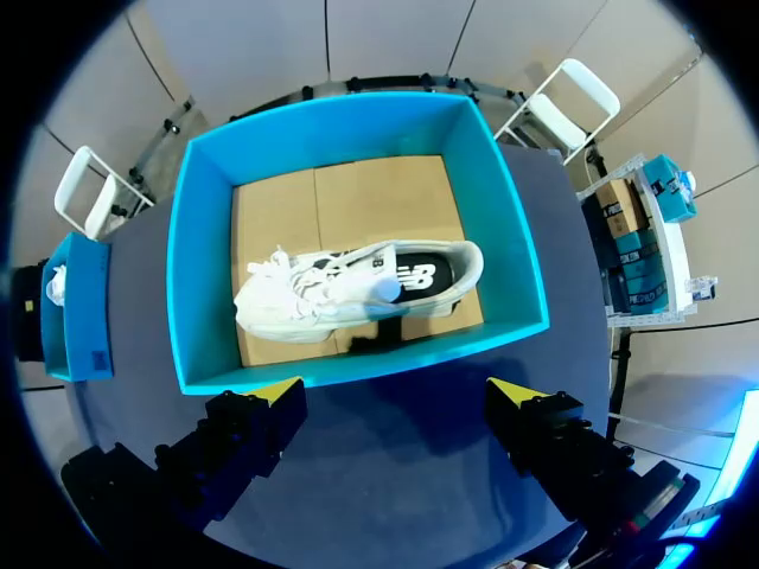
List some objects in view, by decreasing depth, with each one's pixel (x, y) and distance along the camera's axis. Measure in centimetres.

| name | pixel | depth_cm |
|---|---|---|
| white folding chair | [537, 104] | 93.9 |
| cardboard box | [351, 205] | 34.5 |
| blue box | [320, 132] | 26.9 |
| white sneaker | [301, 298] | 23.9 |

